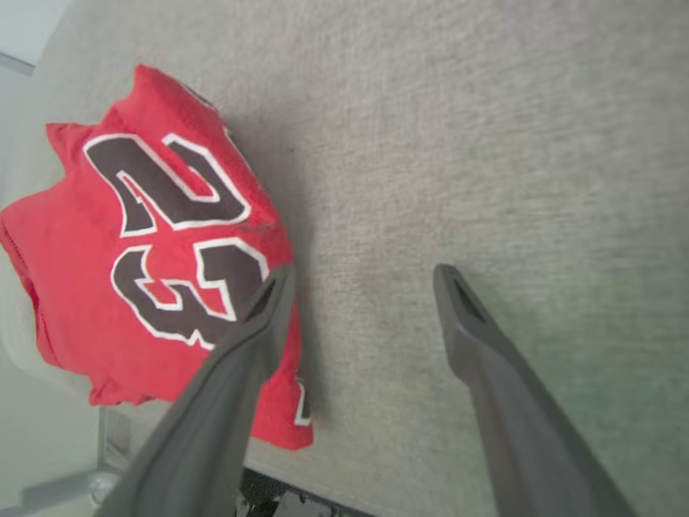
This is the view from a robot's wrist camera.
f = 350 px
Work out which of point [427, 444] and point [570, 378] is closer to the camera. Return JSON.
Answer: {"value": "point [570, 378]"}
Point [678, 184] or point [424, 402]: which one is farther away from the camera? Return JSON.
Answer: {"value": "point [424, 402]"}
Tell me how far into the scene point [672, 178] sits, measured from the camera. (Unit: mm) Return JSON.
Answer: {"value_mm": 77}
